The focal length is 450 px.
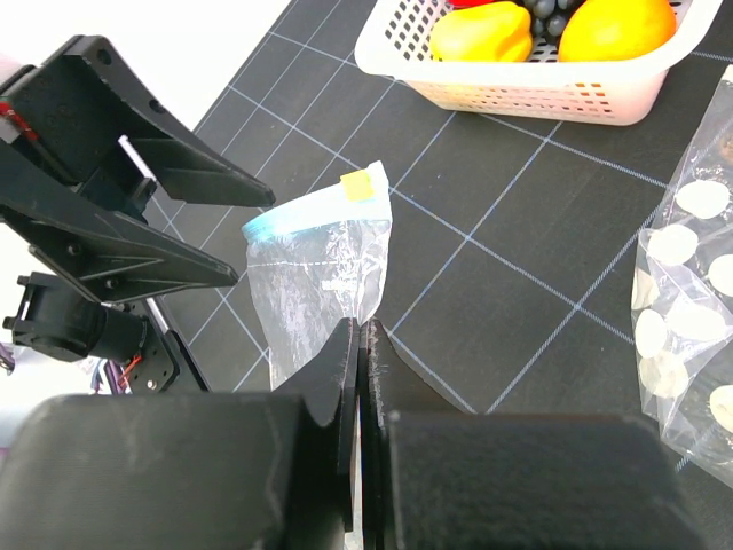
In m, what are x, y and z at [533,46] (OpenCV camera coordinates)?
(0.155, -0.214, 0.417)

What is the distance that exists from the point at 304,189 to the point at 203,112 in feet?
1.08

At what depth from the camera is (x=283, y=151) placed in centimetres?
57.7

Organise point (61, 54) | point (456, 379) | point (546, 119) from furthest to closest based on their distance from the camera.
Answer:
point (546, 119) > point (456, 379) > point (61, 54)

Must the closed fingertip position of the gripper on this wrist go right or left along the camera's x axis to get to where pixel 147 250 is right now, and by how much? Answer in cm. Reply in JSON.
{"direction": "left", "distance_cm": 10.7}

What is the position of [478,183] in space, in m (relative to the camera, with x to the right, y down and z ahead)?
(0.100, -0.082, 0.406)

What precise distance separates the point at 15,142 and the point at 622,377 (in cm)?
36.6

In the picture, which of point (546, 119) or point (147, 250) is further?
point (546, 119)

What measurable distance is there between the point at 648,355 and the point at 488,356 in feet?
0.36

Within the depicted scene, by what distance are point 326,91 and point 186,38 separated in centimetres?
29.5

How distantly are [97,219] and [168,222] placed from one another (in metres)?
0.49

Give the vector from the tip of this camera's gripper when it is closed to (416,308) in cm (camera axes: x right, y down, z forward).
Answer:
(4.5, 1.2, 24.4)

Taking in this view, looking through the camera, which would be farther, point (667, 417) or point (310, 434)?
point (667, 417)

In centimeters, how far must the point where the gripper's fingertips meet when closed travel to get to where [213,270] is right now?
11.5

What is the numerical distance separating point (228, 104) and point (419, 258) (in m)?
0.46

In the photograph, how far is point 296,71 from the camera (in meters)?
0.63

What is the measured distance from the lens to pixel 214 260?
23.3cm

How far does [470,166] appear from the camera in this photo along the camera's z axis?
1.370 feet

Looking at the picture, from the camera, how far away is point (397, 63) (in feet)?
1.19

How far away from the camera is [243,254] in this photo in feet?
1.78

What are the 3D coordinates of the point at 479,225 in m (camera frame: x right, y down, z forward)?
(0.097, -0.043, 0.390)

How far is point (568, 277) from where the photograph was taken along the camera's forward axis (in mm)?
334

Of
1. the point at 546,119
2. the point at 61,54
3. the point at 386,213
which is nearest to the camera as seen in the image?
the point at 386,213

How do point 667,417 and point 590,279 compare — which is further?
point 590,279

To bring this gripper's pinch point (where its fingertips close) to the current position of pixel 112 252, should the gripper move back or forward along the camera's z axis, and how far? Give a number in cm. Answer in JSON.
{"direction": "forward", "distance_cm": 8.0}

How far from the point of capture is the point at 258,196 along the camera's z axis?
26.8 centimetres

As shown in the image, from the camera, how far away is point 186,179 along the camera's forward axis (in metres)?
0.27
